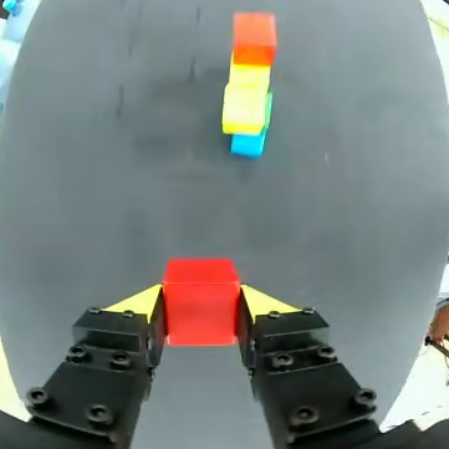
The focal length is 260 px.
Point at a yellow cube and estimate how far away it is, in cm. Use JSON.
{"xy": [244, 112], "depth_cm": 18.7}
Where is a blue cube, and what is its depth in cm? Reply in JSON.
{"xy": [250, 146], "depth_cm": 24.3}
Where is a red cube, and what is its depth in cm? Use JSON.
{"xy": [200, 286], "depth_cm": 9.8}
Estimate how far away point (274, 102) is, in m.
0.272
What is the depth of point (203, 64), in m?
0.282
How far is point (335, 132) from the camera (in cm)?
26.3
